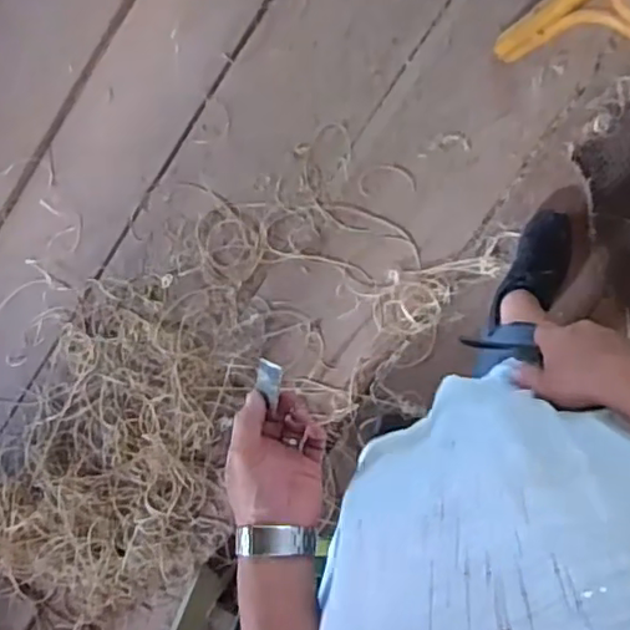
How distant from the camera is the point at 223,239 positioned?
1.45 m

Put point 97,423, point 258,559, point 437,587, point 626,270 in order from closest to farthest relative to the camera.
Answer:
point 437,587 → point 258,559 → point 626,270 → point 97,423

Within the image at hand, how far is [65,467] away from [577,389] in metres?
1.18

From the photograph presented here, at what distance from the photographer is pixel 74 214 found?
1.49m

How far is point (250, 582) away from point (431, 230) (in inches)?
37.64

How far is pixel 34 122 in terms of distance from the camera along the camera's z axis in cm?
155.7

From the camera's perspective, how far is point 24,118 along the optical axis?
1.57 metres

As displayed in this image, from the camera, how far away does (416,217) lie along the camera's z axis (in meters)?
1.39

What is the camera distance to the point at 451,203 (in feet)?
4.53

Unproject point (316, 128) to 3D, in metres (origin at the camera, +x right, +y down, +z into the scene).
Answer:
(0.002, -0.367, 1.413)

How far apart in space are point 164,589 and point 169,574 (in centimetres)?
3.9

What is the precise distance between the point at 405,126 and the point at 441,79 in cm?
10.7

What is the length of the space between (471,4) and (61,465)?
124.2cm

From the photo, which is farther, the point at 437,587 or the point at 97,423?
the point at 97,423

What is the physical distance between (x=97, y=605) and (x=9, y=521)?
0.26m

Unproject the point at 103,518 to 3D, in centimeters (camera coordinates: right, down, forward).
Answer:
(-44.3, 42.7, 143.5)

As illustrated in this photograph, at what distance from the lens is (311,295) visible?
4.656 ft

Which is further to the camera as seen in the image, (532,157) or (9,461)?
(9,461)

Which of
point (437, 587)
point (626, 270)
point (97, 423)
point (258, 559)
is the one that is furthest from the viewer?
point (97, 423)

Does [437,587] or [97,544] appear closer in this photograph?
[437,587]

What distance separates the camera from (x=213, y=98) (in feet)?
4.74

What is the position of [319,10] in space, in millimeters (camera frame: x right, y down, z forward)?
(7, -598, 1416)

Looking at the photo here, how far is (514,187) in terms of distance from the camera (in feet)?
4.48
